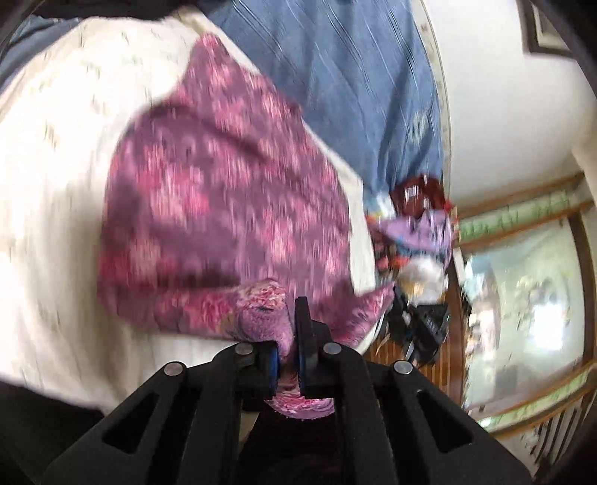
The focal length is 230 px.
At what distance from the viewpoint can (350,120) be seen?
0.515 m

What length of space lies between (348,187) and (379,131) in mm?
203

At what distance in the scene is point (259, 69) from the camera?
0.354 meters

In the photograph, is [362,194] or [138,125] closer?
[138,125]

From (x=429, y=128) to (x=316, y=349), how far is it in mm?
817

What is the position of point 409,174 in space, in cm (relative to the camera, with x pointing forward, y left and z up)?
(77.0, -46.4, 27.2)

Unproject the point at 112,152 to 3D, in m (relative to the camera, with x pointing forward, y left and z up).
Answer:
(0.133, 0.146, 0.076)

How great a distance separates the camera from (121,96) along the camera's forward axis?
13.1cm

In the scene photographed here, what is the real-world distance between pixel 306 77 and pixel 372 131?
0.267 metres

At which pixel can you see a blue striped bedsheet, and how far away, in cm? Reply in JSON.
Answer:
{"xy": [355, 93], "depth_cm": 44.6}

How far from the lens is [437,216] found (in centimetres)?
74.8

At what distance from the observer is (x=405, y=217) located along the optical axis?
761mm

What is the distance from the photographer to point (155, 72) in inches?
6.28

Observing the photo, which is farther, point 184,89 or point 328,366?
point 184,89

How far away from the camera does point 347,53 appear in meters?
0.351

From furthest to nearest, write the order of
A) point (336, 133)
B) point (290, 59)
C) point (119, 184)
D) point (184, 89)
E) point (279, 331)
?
point (336, 133) → point (290, 59) → point (184, 89) → point (119, 184) → point (279, 331)

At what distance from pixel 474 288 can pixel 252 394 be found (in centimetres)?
161.1

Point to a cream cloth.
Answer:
(56,168)

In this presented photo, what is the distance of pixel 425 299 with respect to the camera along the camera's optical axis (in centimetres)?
71.2
